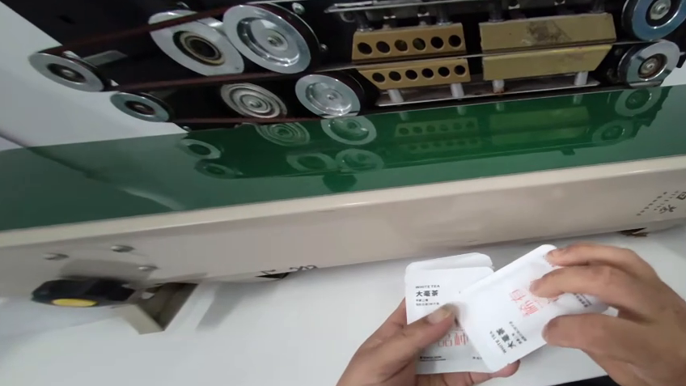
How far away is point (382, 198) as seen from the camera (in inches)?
7.36

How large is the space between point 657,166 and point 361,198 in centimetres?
20.0

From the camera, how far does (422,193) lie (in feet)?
0.565

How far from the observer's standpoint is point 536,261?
13.2 cm

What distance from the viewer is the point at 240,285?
0.362 metres

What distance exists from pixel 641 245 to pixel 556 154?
0.624 ft

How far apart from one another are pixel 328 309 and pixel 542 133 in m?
0.350

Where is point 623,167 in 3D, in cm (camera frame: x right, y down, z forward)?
(16.1, -2.8, 10.9)

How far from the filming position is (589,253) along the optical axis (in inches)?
3.96

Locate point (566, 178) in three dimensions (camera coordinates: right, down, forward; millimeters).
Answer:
(127, -17, 127)

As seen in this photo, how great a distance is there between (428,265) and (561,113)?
0.244m

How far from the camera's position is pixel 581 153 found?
0.257m

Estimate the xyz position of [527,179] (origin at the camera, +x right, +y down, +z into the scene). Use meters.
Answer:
(0.104, -0.015, 0.139)

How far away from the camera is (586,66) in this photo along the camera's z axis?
17.7 cm

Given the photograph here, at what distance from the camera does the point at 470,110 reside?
25.7 cm

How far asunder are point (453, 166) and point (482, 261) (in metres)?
0.224

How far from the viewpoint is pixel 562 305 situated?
10.8 cm
